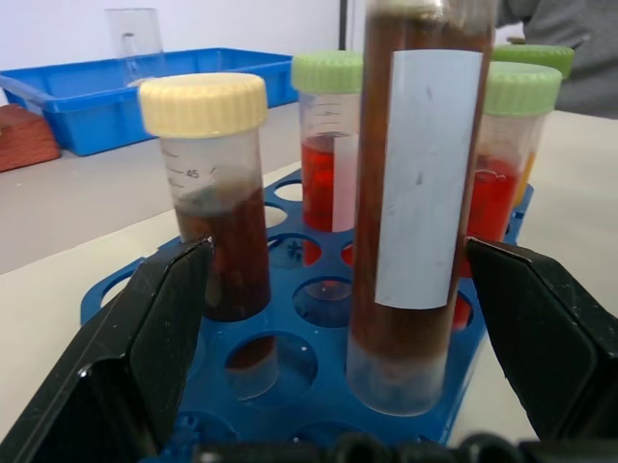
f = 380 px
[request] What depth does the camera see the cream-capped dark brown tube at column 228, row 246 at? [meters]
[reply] ~0.118 m
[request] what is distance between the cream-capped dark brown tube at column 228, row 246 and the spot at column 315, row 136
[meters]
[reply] ~0.070 m
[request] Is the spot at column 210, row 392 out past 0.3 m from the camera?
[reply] no
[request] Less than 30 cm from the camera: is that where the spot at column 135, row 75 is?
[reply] no
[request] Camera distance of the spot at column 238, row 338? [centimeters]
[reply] ~12.5 cm
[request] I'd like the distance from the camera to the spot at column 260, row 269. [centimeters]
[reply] ~12.7 cm
